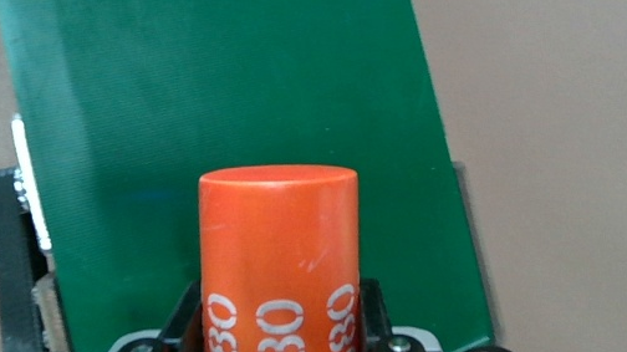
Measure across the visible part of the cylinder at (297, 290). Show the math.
Real size ≈ 4.2 cm
Edges: (202, 292), (357, 290)
Apparent size = √((357 − 202)² + (292 − 290)²) = 155 px
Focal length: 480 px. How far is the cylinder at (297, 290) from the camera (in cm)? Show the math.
Depth = focal length × real size ÷ apparent size = 480 × 4.2 ÷ 155 = 13.0 cm
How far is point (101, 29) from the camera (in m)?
0.167
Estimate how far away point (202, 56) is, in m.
0.174
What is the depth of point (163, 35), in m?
0.172
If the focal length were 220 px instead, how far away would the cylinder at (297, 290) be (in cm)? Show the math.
Depth = focal length × real size ÷ apparent size = 220 × 4.2 ÷ 155 = 6.0 cm
